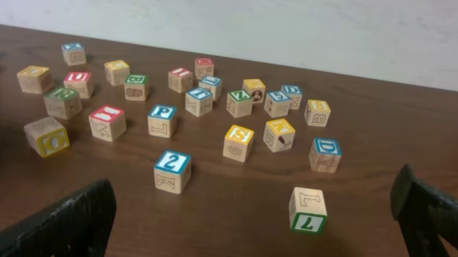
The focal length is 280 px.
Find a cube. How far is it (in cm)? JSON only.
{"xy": [307, 201], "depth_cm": 26.7}
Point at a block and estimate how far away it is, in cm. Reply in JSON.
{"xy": [173, 164], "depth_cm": 28.3}
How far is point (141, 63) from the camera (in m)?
0.54
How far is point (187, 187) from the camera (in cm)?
29.9
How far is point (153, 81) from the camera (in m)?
0.49
